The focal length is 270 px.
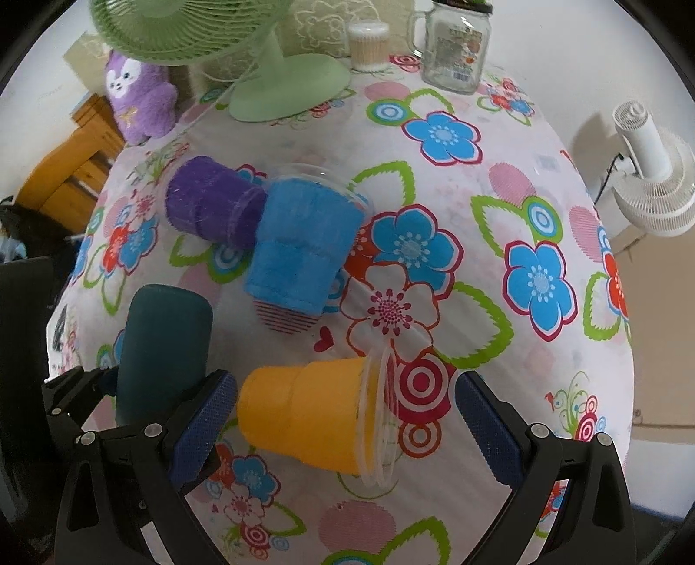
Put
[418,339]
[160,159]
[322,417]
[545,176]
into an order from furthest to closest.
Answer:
[160,159] → [545,176] → [418,339] → [322,417]

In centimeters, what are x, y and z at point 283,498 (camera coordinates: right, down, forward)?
(-4.7, 15.3, 15.8)

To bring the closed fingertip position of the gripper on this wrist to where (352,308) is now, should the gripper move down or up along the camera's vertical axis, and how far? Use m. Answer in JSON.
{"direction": "up", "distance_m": 0.029}

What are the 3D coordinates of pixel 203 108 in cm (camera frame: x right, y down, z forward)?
(-23.2, -30.8, 30.9)

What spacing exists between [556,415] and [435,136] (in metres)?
0.283

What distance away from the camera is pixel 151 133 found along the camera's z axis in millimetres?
294

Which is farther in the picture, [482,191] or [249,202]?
[482,191]

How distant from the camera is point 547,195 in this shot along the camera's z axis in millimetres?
199

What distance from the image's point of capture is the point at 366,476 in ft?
0.356

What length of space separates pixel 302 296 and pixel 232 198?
0.092 metres

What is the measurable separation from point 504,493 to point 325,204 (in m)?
0.245

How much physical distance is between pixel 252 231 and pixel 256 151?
0.415 feet

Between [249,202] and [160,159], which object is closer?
[249,202]

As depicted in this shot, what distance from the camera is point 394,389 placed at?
173mm

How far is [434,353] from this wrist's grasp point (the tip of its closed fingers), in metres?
0.076

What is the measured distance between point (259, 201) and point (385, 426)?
0.184m

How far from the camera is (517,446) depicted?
59mm

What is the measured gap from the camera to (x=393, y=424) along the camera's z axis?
0.166 m

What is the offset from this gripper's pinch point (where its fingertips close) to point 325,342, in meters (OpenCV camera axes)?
(-0.015, -0.005, 0.059)

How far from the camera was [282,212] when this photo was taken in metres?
0.148

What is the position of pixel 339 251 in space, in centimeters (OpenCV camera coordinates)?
(-0.4, -2.8, 16.1)

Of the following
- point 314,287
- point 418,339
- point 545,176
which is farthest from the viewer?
point 545,176

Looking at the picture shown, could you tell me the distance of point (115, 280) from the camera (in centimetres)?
23.4

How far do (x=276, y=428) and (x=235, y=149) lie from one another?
0.292 metres

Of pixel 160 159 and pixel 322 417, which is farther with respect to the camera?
pixel 160 159

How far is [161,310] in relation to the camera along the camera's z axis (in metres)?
0.134

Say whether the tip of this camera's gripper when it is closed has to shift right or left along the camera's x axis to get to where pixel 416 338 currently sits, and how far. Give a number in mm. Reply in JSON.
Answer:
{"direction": "right", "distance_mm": 48}
